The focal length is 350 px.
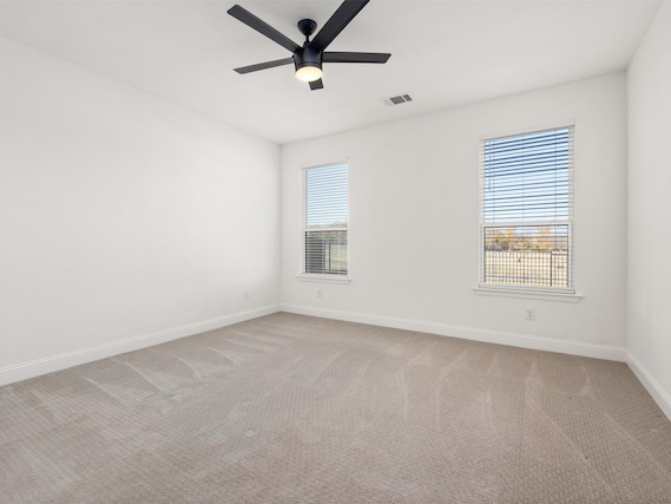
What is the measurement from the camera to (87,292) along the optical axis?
3.22 metres

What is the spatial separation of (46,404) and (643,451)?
12.3ft

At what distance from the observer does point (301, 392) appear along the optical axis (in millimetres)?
2640

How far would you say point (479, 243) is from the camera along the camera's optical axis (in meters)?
4.09

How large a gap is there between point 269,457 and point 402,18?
301 centimetres

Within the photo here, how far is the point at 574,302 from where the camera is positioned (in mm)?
3598

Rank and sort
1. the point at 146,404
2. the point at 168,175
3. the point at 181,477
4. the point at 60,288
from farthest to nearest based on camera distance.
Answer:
1. the point at 168,175
2. the point at 60,288
3. the point at 146,404
4. the point at 181,477

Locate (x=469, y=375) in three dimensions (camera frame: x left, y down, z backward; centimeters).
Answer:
(-114, 106, -300)

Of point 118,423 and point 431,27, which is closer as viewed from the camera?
point 118,423

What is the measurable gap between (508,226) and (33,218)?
4647 millimetres

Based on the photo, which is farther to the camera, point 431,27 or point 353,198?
point 353,198

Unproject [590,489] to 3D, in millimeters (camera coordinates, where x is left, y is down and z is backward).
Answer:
(-1167, 1089, -1634)

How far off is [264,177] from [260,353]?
2.89 m

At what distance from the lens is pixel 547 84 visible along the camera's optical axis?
364 cm

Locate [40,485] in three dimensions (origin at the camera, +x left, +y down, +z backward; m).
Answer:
(1.38, 1.09, -1.57)

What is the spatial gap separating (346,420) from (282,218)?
3962 mm

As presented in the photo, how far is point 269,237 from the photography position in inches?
216

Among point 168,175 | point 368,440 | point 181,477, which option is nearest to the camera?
point 181,477

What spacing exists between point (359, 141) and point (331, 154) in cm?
48

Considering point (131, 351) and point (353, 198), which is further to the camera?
point (353, 198)

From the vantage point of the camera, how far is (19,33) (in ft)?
8.68

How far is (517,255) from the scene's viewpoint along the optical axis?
3.93 metres

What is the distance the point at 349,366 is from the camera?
10.5 ft
